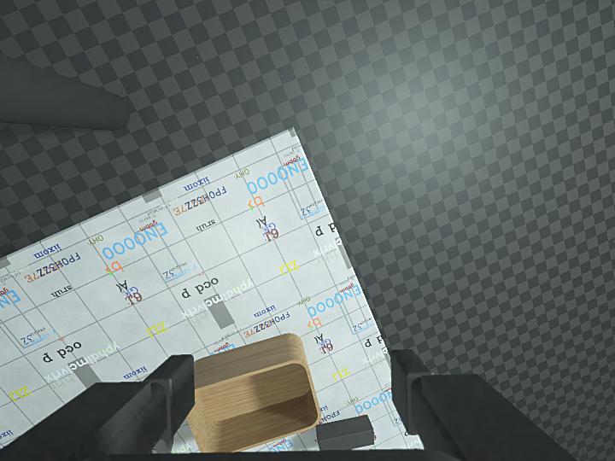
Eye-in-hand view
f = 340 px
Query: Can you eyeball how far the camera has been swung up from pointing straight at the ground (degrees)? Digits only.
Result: 17
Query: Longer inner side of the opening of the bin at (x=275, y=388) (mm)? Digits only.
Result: 121
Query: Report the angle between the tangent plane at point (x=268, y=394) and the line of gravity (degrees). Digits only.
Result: 90
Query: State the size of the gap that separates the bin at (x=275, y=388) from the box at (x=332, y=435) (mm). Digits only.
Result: 47
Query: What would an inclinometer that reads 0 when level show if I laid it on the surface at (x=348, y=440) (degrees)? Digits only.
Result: 0
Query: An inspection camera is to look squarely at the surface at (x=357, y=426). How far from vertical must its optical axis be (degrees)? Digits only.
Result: 90
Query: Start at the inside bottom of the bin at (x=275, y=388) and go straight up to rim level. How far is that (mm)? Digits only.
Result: 46
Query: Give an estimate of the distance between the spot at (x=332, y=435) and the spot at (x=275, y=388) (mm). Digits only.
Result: 90
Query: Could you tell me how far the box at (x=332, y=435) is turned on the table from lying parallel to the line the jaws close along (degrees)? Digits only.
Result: 3
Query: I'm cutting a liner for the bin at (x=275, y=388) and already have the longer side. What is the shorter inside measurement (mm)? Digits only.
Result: 81
